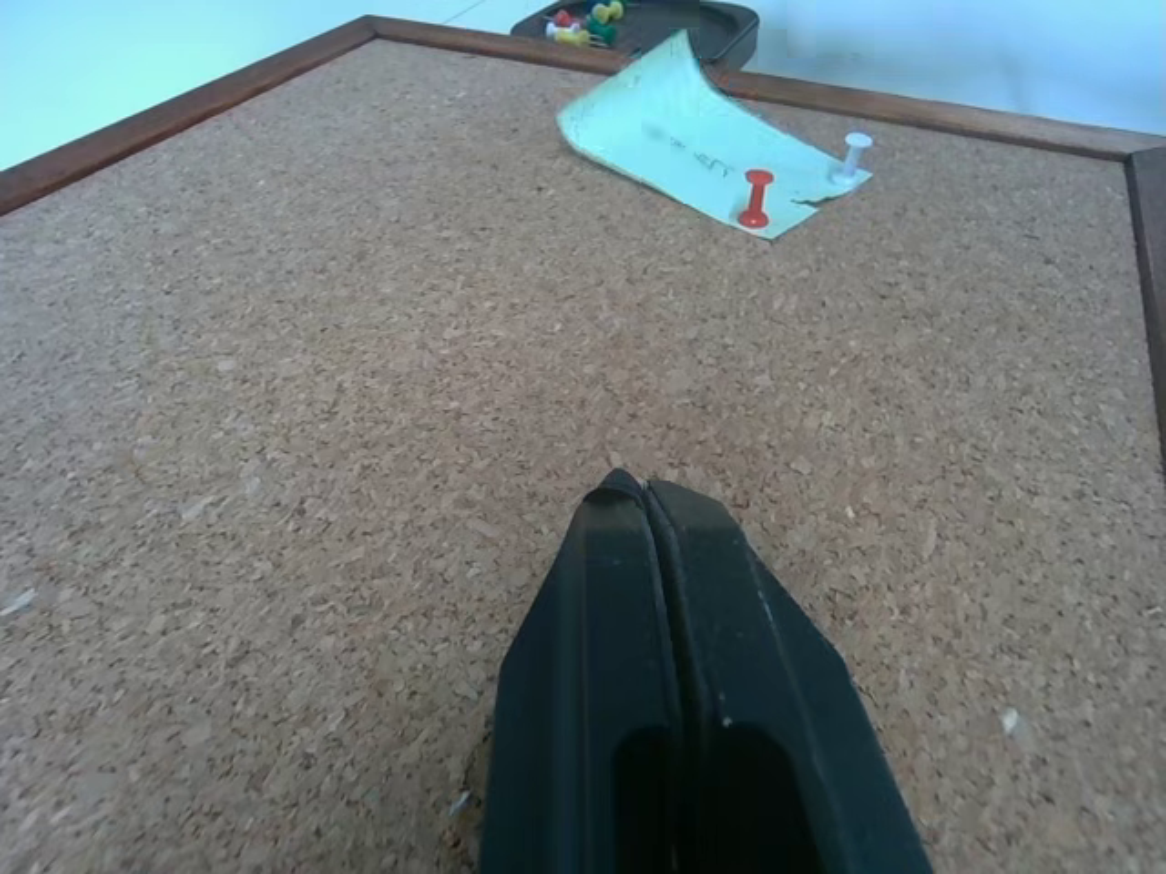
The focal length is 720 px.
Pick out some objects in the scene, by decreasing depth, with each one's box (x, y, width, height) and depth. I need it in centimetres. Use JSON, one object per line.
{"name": "yellow push pin", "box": [554, 27, 36, 19], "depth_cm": 27.4}
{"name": "light green paper note", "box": [557, 31, 314, 208], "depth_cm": 21.5}
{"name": "white push pin", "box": [833, 131, 40, 55], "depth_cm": 18.4}
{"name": "red push pin", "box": [738, 169, 36, 60], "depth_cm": 17.6}
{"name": "cork board", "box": [0, 42, 1166, 830], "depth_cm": 13.2}

